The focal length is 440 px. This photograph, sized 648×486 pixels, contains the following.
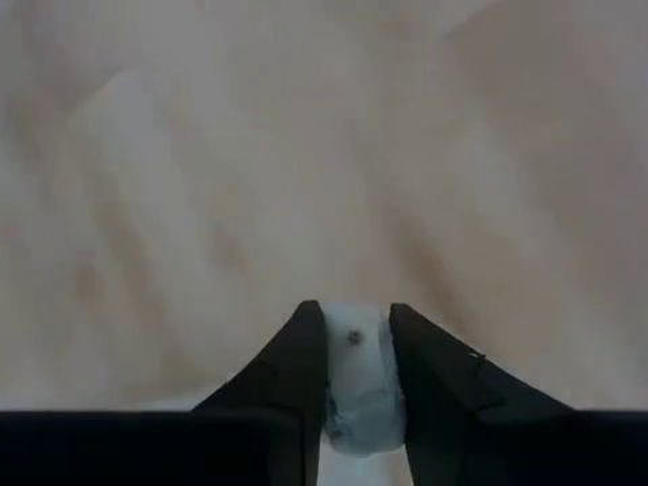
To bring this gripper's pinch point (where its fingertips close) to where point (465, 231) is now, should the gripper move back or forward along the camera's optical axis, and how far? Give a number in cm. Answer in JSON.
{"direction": "forward", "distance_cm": 7.1}

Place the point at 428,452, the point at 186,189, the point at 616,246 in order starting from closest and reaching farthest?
1. the point at 428,452
2. the point at 616,246
3. the point at 186,189

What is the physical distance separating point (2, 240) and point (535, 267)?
11.66 inches

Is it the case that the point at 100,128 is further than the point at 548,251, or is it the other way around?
the point at 100,128

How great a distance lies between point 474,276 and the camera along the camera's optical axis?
0.18 metres

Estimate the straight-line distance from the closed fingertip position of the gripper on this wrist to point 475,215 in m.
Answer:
0.09

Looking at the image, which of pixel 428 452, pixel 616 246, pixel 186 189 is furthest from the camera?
pixel 186 189

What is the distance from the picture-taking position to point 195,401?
0.747 ft

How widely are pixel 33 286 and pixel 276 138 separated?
0.18m

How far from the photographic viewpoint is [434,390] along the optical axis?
74mm

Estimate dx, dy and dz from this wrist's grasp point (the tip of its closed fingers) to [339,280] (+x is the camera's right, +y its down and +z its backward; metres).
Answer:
(-0.002, -0.003, -0.090)

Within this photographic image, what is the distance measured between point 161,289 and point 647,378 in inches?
8.61

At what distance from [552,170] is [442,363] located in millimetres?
127

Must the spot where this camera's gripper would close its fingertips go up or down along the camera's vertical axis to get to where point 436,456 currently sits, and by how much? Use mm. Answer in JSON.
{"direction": "down", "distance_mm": 17}

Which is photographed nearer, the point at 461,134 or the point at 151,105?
the point at 461,134

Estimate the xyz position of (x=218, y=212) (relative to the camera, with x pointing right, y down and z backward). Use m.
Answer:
(-0.052, -0.015, -0.216)

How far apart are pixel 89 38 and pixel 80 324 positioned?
0.16 metres

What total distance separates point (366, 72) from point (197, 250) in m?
0.12

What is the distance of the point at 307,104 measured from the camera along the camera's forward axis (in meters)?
0.20

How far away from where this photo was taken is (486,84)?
0.17m

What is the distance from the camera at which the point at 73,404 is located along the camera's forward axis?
0.26 metres

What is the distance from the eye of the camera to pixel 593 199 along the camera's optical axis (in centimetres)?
16.5

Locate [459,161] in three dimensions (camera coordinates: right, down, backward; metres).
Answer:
(0.055, -0.033, -0.179)

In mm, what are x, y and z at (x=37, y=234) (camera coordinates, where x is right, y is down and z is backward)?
(-170, -5, -255)

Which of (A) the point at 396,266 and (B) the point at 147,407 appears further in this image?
(B) the point at 147,407

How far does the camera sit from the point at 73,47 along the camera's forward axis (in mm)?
237

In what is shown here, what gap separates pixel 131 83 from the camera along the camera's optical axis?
0.743 ft
